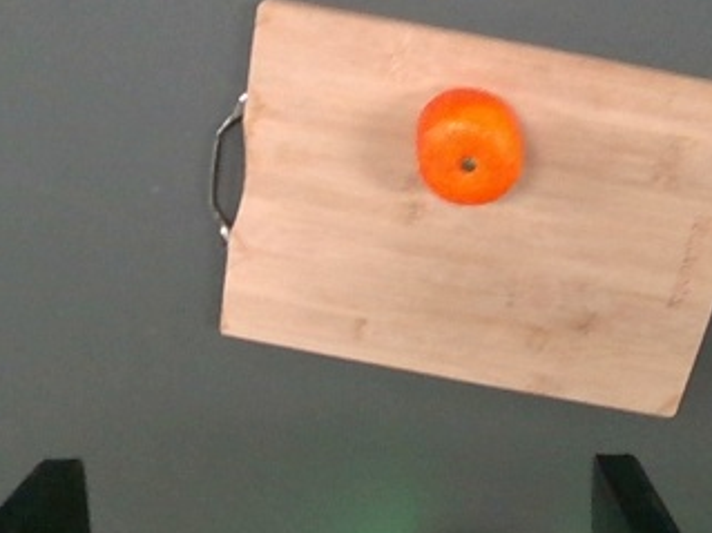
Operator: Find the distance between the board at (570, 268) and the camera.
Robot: 57.7 cm
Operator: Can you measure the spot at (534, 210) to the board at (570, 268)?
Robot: 4.9 cm
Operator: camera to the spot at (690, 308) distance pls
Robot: 58.0 cm
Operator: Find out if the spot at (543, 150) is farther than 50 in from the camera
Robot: no
